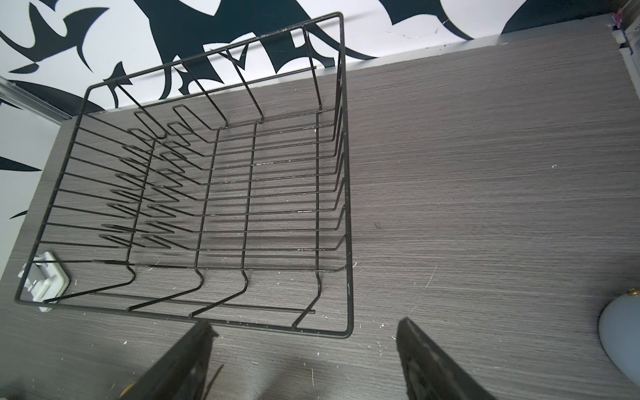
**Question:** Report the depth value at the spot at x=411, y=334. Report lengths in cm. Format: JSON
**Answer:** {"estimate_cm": 8.3}

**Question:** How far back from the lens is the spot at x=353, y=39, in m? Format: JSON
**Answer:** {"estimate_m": 0.385}

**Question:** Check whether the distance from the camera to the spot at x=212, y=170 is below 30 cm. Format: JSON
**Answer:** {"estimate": false}

